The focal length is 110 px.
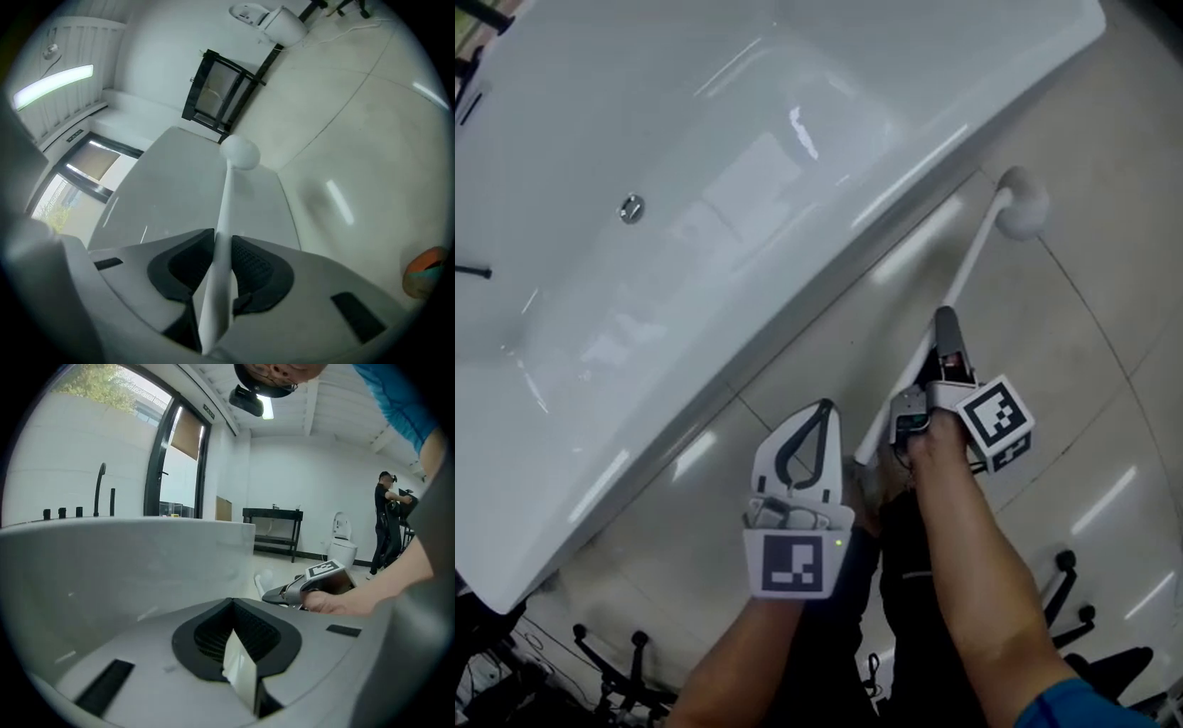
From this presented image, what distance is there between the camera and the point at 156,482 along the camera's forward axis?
41.08 inches

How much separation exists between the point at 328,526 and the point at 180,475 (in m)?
2.754

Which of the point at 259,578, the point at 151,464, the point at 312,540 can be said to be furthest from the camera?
the point at 312,540

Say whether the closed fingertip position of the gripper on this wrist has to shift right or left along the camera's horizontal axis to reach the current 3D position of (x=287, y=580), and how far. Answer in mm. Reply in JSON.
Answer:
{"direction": "right", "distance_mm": 622}

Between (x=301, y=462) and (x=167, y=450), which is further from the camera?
(x=301, y=462)

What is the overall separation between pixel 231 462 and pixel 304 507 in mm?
1774

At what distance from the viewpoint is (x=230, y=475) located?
2027mm

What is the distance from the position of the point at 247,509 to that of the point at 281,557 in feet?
3.592

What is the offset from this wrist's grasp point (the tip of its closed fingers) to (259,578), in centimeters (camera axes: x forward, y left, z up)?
(33.1, -12.1, -10.0)

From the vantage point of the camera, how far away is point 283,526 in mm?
2003

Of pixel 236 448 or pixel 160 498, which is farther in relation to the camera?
pixel 236 448

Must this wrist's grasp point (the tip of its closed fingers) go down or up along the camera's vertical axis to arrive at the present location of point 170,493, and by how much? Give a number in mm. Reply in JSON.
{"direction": "up", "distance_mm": 733}

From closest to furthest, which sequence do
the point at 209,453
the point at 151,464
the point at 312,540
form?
the point at 151,464 → the point at 209,453 → the point at 312,540

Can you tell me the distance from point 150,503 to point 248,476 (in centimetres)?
187.1

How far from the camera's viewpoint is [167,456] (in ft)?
3.509

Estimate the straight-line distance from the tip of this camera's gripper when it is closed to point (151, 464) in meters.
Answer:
1.560

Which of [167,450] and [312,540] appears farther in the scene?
[312,540]

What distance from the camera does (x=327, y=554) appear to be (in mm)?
1701

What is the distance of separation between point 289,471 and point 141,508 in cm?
258.7

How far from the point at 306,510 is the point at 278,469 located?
40.33 inches

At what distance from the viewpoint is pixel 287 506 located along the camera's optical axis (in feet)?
6.371

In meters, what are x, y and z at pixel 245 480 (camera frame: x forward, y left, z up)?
(2.034, -0.324, 1.300)

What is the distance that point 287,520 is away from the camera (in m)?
1.959

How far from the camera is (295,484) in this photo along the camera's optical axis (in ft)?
5.884

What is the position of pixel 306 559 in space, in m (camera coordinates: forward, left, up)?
(1.847, -1.515, -0.325)

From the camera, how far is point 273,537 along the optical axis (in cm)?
187.3

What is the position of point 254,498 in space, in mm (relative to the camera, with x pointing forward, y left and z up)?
(2190, -552, 969)
